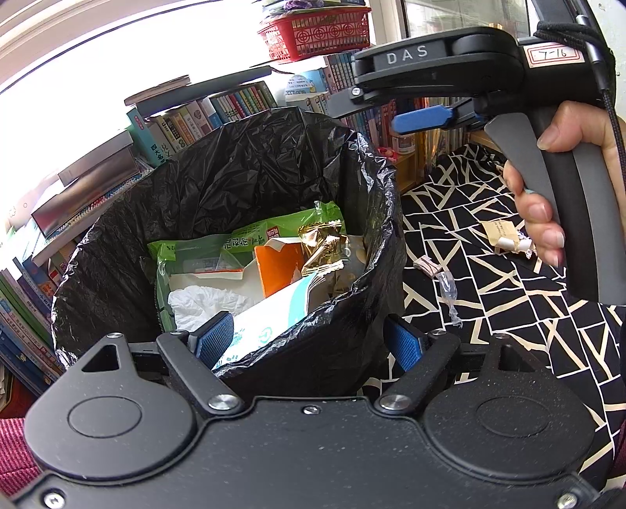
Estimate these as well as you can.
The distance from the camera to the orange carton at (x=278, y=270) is 25.0 cm.
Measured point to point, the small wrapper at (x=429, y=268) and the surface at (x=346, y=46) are 42.3 cm apart.
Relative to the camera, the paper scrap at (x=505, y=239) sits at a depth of 40.7 cm.
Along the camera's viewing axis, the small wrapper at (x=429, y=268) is 42.1 cm out.
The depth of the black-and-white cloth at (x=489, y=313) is 34.2 cm.
